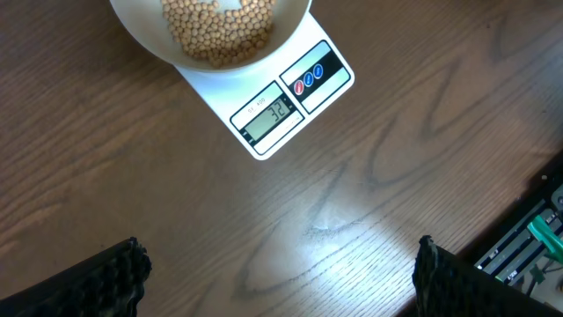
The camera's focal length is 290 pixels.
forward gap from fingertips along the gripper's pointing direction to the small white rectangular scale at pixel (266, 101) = 10 in.
